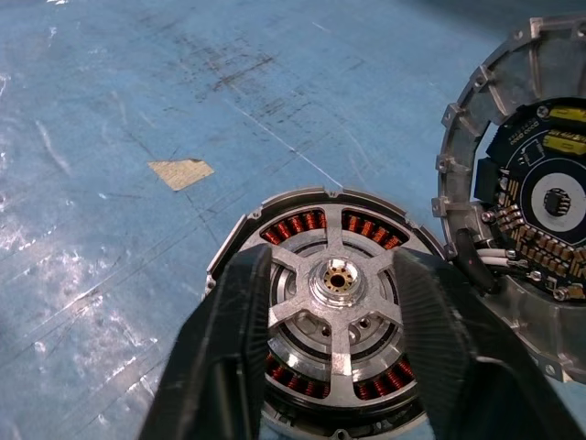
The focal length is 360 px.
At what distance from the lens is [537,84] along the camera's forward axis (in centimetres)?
10.0

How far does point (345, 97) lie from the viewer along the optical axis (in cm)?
24.5

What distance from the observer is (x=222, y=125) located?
22.6 centimetres

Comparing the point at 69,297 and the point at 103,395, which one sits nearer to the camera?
the point at 103,395

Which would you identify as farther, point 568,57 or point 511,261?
point 511,261

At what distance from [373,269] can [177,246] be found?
0.314ft

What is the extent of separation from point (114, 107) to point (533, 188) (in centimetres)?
23.1

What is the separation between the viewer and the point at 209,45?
27.6cm

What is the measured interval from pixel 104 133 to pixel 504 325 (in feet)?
0.740

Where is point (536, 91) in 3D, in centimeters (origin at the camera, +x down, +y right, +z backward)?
(-3.7, 7.0, -10.1)

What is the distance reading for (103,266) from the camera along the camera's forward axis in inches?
6.65

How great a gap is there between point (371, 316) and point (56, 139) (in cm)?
20.5

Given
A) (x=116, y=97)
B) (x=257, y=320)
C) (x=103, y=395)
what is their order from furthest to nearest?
(x=116, y=97), (x=103, y=395), (x=257, y=320)

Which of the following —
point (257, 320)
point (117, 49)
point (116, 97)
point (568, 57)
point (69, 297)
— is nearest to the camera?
point (257, 320)

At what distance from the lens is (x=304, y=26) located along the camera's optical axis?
298mm

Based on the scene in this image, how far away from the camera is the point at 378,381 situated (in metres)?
0.116

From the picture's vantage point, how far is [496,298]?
0.399ft

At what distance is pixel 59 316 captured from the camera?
0.508 feet

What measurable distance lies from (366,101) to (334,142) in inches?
1.85

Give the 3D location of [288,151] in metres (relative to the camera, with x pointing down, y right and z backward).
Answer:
(-0.041, 0.000, -0.215)

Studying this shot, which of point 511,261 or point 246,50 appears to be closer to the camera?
point 511,261

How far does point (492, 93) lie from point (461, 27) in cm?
24.7

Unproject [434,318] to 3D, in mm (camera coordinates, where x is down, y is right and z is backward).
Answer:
(20, 30, -73)
